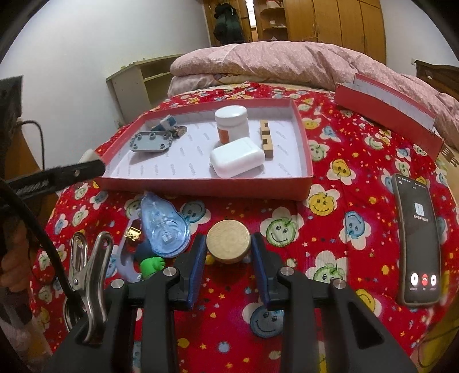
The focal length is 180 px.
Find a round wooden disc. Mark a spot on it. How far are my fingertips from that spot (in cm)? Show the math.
Where the fingertips would meet: pixel (231, 241), depth ~ 12.9 cm
Round wooden disc: pixel (229, 240), depth ~ 11.7 cm
Ahead = object depth - fingertip depth = 11.7 - 12.9 = -1.2 cm
Right of the fingertips ~ -0.1 cm
Down from the fingertips ~ -0.4 cm
Straight-line distance = sqrt(ahead**2 + right**2 + down**2) = sqrt((-1.2)**2 + (-0.1)**2 + (-0.4)**2) = 1.3 cm
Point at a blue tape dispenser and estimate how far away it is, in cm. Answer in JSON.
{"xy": [165, 227], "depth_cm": 14.6}
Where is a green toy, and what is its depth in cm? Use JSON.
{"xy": [151, 265], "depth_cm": 12.0}
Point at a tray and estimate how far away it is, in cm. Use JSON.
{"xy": [201, 188], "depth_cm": 16.0}
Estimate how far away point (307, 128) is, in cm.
23.1
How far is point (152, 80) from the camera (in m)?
1.251
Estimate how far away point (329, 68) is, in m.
0.479
